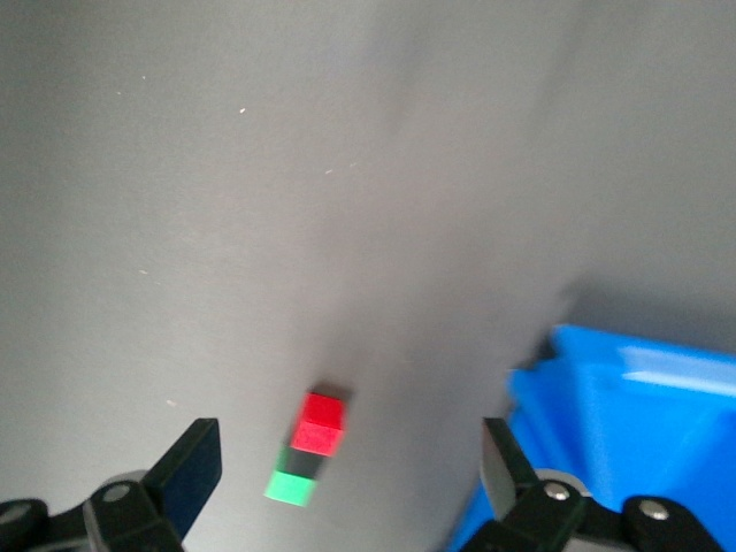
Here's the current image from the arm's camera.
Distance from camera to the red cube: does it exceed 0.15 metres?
Yep.

